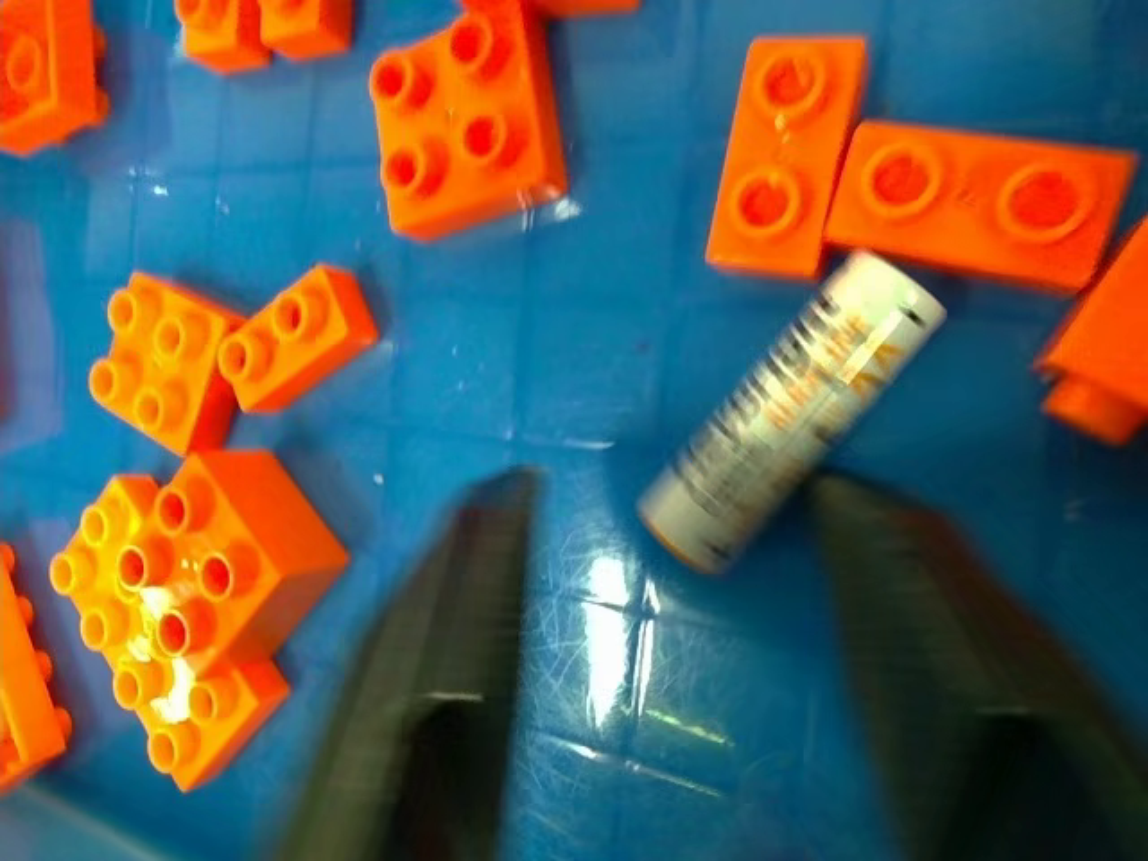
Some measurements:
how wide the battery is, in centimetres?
~1.6cm
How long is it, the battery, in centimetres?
~5.1cm
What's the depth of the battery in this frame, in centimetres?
~10.1cm
